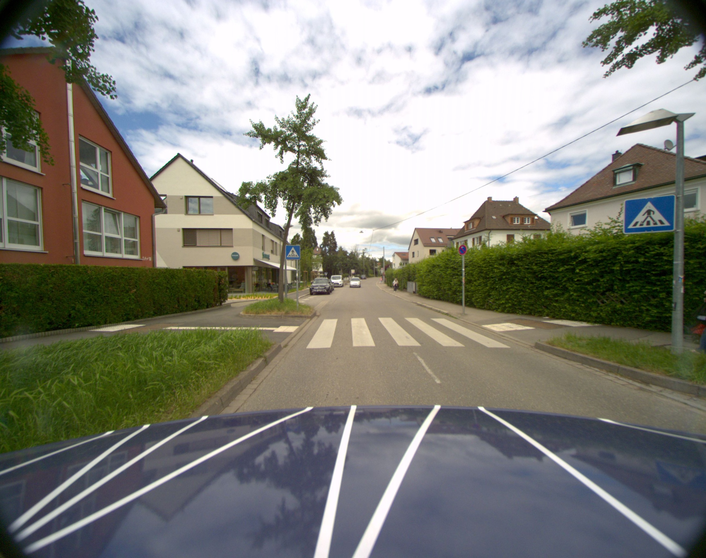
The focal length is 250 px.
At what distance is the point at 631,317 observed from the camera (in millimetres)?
6633

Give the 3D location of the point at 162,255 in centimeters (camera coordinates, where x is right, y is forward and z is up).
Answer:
(-1742, 2251, 234)

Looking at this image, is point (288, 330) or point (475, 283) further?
point (475, 283)

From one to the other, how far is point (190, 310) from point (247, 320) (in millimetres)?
2929

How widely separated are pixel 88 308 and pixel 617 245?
585 inches

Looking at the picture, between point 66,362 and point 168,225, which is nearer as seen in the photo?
point 66,362

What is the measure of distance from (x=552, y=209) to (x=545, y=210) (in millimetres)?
544

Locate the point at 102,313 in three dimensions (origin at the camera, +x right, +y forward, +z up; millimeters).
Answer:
(-7460, 7342, -931)

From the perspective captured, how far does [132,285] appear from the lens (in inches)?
319

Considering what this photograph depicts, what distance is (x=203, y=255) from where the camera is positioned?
75.1 feet

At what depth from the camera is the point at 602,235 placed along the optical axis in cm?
744

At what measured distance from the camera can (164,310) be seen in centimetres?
913

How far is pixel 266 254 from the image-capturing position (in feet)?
91.7

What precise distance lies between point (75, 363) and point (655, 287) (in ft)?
40.2

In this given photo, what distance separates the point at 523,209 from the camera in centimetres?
3664

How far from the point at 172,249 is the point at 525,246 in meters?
26.7

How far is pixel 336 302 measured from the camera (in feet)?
55.3

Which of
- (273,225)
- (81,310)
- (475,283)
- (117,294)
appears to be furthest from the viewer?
(273,225)

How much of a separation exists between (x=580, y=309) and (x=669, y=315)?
1780 mm

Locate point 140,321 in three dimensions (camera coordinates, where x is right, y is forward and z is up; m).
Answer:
(-7.27, 8.43, -1.36)

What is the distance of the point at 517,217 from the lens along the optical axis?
34.2m

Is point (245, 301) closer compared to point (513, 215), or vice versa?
point (245, 301)

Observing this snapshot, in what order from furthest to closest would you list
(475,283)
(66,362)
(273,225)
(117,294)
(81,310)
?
(273,225) > (475,283) > (117,294) > (81,310) > (66,362)
